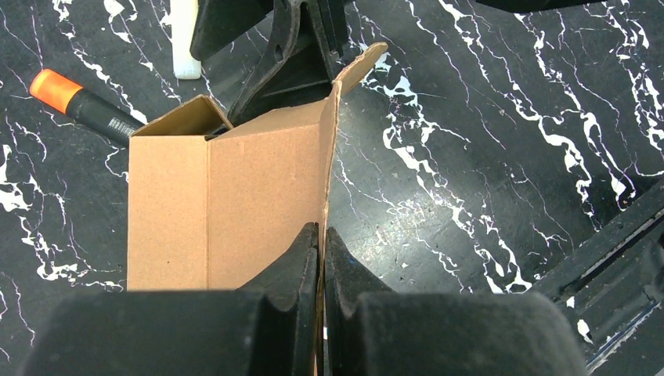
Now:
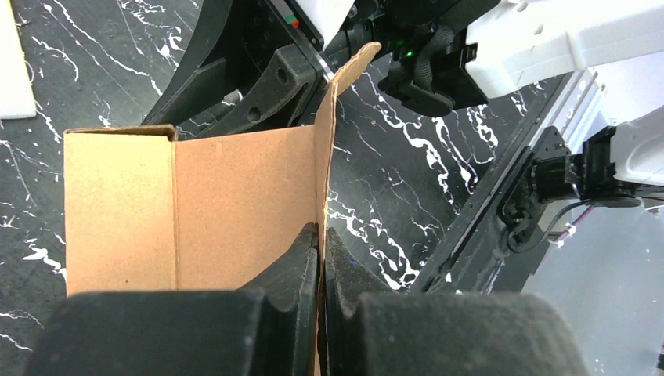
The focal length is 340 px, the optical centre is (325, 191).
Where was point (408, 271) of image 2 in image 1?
[517, 280]
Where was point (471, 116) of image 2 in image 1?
[640, 116]
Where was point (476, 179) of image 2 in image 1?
[633, 194]
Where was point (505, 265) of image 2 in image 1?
[661, 308]
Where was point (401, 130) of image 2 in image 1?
[535, 123]
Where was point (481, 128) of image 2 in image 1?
[653, 132]
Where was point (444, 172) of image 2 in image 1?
[586, 179]
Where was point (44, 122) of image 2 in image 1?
[204, 83]
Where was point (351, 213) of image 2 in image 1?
[459, 204]
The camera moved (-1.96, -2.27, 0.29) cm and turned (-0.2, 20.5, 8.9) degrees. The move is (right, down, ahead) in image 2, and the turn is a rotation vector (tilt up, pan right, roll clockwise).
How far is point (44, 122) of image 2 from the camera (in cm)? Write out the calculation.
Same point in image 1: (204, 83)
Lens distortion: small
Without the rotation = (204, 83) rotated by (0.2, -20.5, -8.9) degrees = (18, 91)
Disparity in y = 91 - 122 = -31 px
Pixels from centre = 91 - 191 = -100 px
Depth = (focal length * move down - pixels from centre * move ahead) / disparity = (340 * (-2.27) - (-100) * 0.29) / (-31) = (-771.8 - (-29)) / (-31) = -742.8 / (-31) = 24.0 cm
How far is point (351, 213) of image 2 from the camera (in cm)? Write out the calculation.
Same point in image 1: (459, 204)
Lens distortion: small
Without the rotation = (459, 204) rotated by (0.2, -20.5, -8.9) degrees = (332, 192)
Disparity in y = 192 - 213 = -21 px
Pixels from centre = 192 - 191 = 1 px
Depth = (focal length * move down - pixels from centre * move ahead) / disparity = (340 * (-2.27) - 1 * 0.29) / (-21) = (-771.8 - 0.29) / (-21) = -772.09 / (-21) = 36.8 cm
